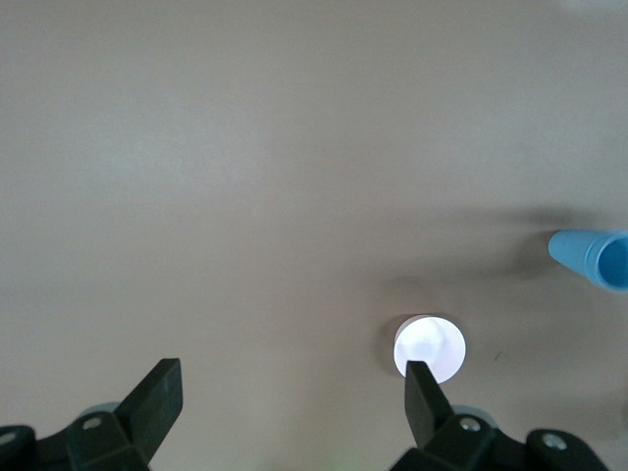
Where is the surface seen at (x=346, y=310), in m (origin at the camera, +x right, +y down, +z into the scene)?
(0.051, 0.122, 0.656)

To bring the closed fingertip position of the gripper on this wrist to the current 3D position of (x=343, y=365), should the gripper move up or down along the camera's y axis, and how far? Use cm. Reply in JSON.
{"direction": "down", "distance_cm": 16.0}

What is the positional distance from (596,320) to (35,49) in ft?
3.369

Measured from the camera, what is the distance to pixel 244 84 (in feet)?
1.945

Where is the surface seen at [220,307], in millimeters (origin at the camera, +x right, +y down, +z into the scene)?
(-165, 116, 649)

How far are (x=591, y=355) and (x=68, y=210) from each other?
0.940 m

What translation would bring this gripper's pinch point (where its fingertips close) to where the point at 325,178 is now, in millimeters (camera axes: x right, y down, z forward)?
(24, -162, 455)

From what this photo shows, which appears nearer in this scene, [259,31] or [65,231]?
[259,31]

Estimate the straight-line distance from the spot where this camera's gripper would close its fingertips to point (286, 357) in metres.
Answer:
0.524

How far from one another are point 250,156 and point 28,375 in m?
0.545

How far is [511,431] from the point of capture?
0.700 meters

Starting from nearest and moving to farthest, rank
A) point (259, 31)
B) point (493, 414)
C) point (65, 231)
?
point (259, 31)
point (65, 231)
point (493, 414)

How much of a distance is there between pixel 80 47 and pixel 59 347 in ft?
1.624

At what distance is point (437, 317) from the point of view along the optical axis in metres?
0.630

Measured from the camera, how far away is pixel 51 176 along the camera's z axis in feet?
1.992

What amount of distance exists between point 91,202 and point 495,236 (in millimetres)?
672

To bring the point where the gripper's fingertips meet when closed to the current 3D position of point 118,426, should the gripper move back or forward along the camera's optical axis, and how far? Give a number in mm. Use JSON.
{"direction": "back", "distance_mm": 60}

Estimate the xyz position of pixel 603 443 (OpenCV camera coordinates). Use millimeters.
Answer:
(538, 381, 709)

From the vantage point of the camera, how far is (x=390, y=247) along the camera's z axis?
640mm

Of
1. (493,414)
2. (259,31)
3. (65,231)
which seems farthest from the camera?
(493,414)

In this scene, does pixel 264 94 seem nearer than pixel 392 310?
Yes

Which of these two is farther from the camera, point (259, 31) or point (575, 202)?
point (575, 202)

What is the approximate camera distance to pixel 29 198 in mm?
612

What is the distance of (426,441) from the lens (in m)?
0.120

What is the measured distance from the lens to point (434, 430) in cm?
11.4

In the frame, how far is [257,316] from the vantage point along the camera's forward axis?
25.71 inches

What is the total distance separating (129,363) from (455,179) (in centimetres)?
64.2
